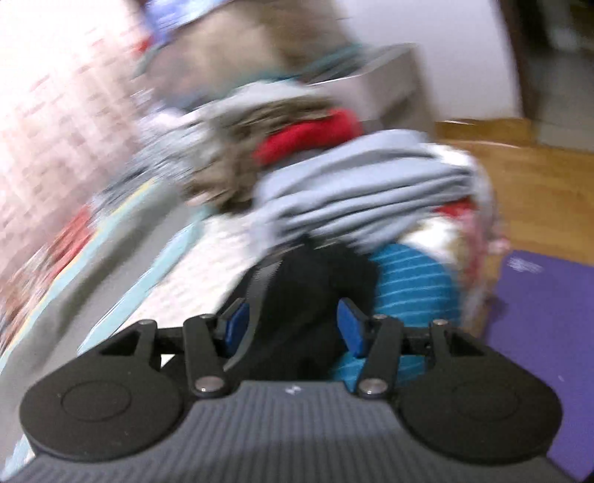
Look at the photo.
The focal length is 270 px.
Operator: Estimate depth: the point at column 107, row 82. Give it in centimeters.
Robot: ~102.5 centimetres
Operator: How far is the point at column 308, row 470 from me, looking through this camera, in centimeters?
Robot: ~3.3 centimetres
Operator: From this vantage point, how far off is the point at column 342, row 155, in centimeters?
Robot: ~33.7 centimetres
